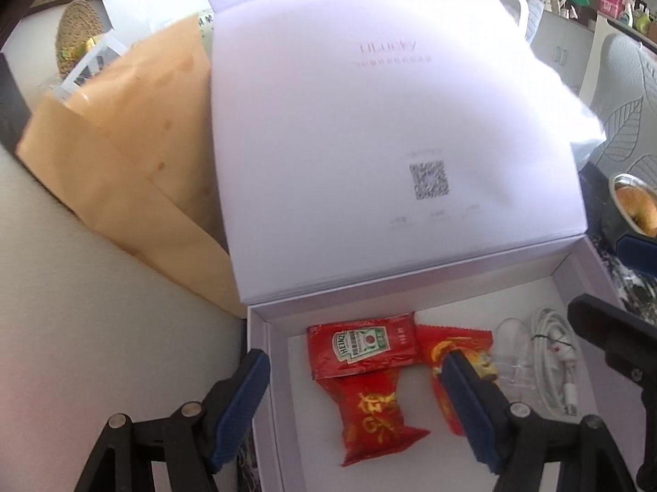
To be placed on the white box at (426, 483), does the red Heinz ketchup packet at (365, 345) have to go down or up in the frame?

down

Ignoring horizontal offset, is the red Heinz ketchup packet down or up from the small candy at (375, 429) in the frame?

up

